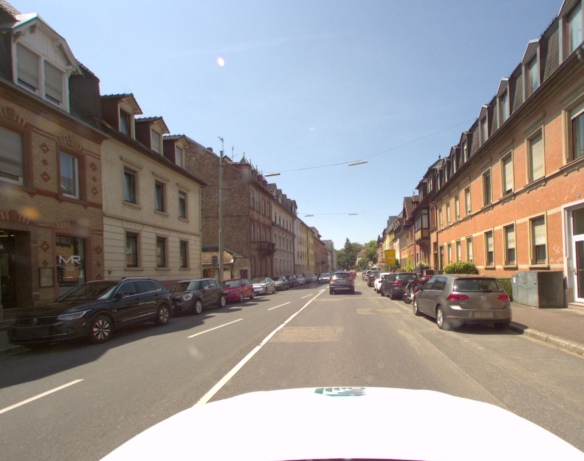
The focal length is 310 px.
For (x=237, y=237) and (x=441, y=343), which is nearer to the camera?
(x=441, y=343)

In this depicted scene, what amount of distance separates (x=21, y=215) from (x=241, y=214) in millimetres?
22695

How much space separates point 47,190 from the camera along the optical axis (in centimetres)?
1323

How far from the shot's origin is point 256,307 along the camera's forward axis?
54.1ft

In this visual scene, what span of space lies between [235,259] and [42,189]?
59.4 ft

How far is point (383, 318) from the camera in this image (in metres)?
10.1

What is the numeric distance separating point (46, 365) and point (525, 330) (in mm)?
10542

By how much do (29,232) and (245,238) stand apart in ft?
72.6

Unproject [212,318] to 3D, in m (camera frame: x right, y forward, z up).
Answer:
(-3.11, 12.77, -3.52)

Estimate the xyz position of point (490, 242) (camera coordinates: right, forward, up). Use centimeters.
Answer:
(1100, 1597, -61)

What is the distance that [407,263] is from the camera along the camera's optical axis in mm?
47088

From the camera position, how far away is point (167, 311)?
446 inches

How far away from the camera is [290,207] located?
55.8m

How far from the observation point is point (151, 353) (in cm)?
710

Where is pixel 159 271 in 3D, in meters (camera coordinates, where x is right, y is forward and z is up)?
(-7.42, 19.00, -2.40)

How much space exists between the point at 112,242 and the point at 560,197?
18.6 metres

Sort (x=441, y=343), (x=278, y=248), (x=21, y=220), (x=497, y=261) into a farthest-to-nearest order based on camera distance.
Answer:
(x=278, y=248)
(x=497, y=261)
(x=21, y=220)
(x=441, y=343)

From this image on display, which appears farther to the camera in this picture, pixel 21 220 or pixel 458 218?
pixel 458 218

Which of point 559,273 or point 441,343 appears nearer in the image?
point 441,343

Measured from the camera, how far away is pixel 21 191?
40.2 ft

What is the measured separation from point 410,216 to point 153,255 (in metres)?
26.6

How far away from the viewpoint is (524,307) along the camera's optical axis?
10.2 metres

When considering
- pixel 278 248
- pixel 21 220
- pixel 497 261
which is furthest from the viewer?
pixel 278 248
